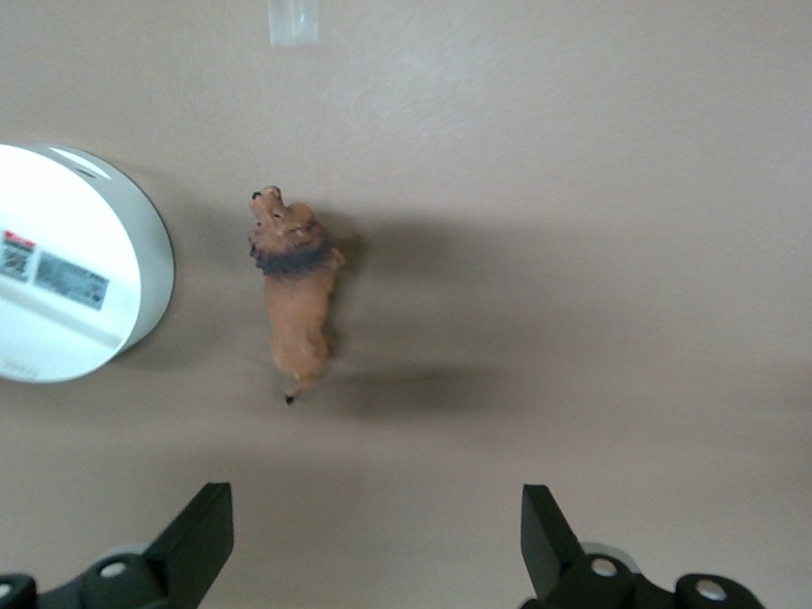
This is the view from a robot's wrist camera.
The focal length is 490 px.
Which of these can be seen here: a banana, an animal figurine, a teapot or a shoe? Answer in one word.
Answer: Figurine
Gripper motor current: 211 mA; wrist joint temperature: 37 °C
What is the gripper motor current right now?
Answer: 211 mA
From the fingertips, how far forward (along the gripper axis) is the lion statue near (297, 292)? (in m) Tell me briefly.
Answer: Approximately 0.057 meters.
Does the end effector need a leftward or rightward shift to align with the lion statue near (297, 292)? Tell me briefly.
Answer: The answer is left.
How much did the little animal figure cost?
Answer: The photo can't tell me that.
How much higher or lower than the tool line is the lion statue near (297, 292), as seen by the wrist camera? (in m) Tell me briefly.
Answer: A correction of 0.065 meters up.
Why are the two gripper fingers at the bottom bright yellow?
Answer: They aren't yellow; they're black.
